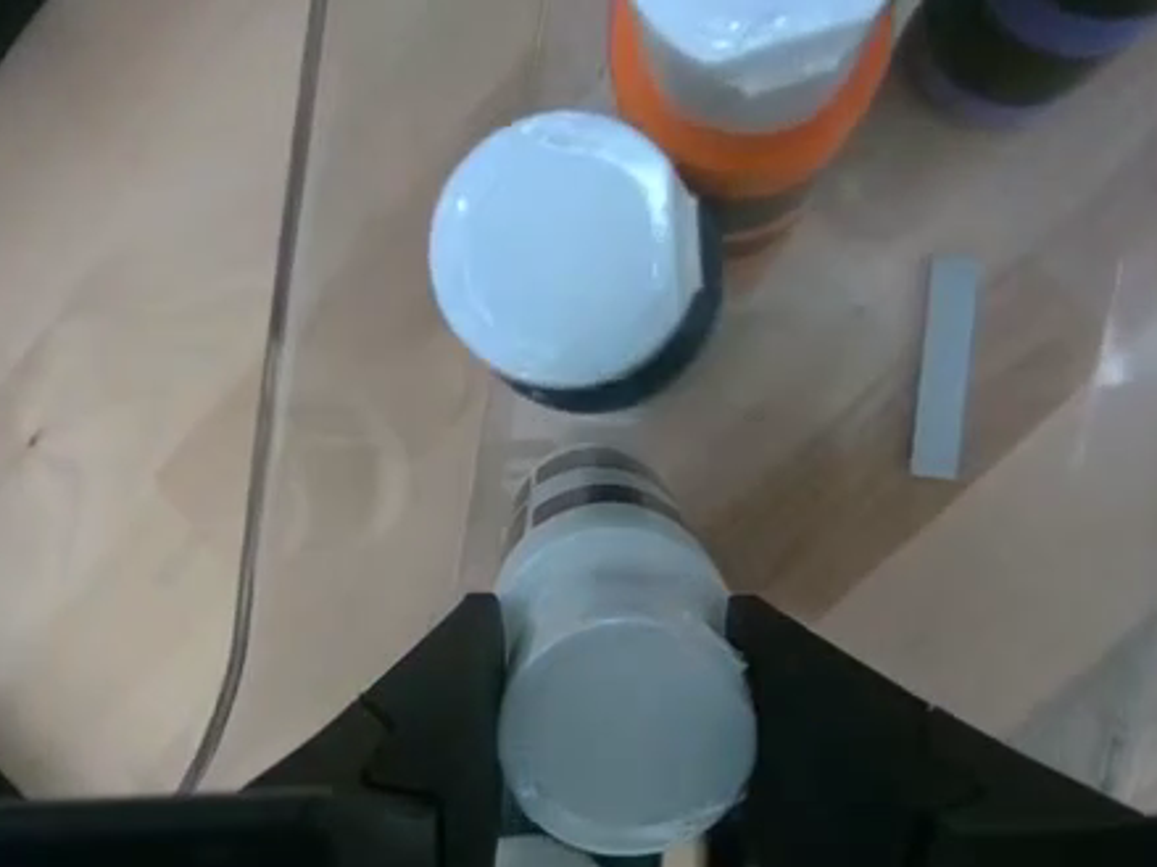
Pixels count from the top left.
1. Would the white cap at [562, 225] make it through a 10 millimeters-wide passage? (Y/N)
N
2. Along the viewing direction, how far away is the small white-capped paint bottle at [625, 707], in mm?
83 millimeters
3. Length of the straight line joining the small white-capped paint bottle at [625, 707] and the white cap at [562, 225], in mm?
47 millimeters
